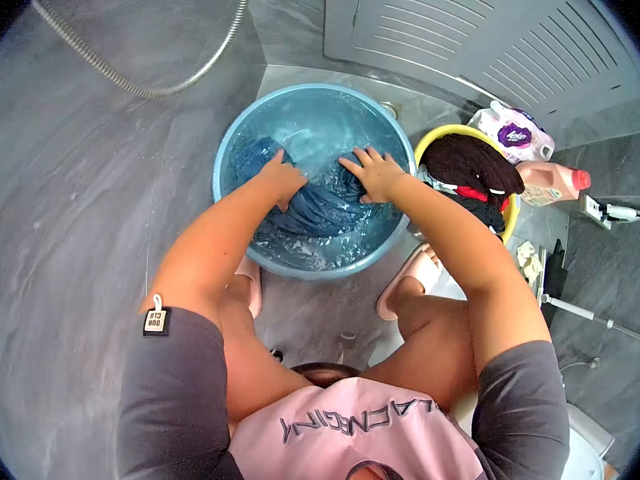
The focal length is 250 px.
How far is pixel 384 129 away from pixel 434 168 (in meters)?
0.174

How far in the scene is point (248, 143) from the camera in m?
0.536

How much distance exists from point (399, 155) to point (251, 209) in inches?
14.76

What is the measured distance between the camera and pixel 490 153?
51.1cm

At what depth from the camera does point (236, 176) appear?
53.4 centimetres

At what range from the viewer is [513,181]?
1.623 ft

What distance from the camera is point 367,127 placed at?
0.546 meters

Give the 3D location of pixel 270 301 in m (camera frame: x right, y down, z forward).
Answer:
(-0.145, 0.181, 0.702)

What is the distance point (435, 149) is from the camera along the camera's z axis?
57.0cm

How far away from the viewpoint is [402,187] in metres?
0.375

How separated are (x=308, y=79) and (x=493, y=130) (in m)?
0.612

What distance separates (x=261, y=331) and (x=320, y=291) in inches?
9.01

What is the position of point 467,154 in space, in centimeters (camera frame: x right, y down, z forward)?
(38.7, -22.8, 53.8)

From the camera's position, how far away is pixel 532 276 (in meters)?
0.711

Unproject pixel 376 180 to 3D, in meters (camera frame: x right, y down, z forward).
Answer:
(0.101, -0.107, 0.425)

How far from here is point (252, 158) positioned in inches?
21.27
